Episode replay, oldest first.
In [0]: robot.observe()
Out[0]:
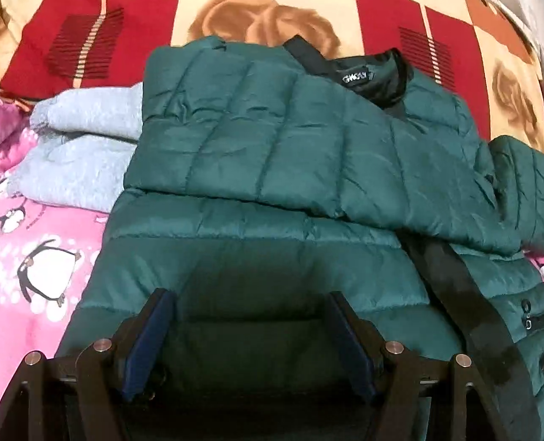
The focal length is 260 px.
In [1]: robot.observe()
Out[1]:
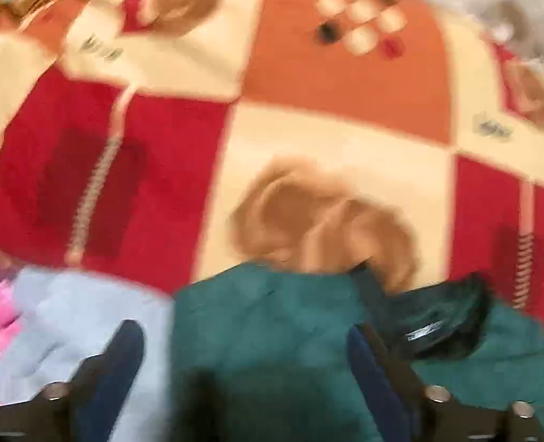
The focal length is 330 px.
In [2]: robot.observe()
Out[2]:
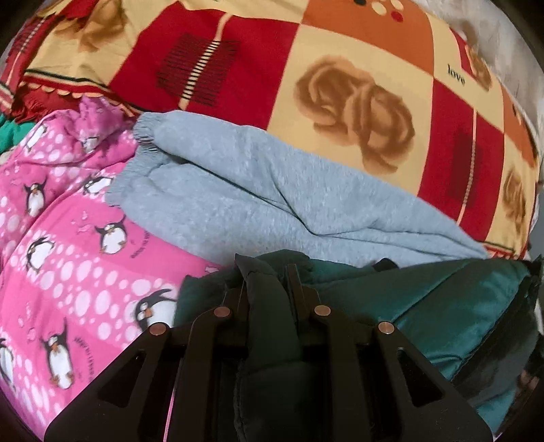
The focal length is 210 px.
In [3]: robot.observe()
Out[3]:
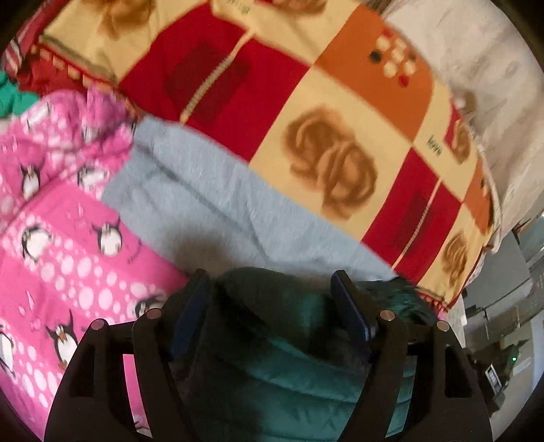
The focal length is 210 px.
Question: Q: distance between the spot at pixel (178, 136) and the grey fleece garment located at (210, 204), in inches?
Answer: 4.3 inches

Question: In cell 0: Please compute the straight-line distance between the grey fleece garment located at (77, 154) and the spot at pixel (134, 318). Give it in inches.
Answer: 8.4 inches

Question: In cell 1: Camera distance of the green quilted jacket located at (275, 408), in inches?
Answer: 7.6 inches

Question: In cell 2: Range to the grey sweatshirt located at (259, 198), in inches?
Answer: 9.6 inches

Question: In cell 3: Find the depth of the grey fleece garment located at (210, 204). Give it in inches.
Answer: 11.2 inches

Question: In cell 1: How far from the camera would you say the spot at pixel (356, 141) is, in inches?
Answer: 13.7 inches

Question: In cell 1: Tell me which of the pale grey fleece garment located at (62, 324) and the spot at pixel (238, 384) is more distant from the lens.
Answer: the pale grey fleece garment located at (62, 324)

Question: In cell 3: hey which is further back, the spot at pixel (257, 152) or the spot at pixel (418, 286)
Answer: the spot at pixel (418, 286)

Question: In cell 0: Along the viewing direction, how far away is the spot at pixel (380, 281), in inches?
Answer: 5.2 inches

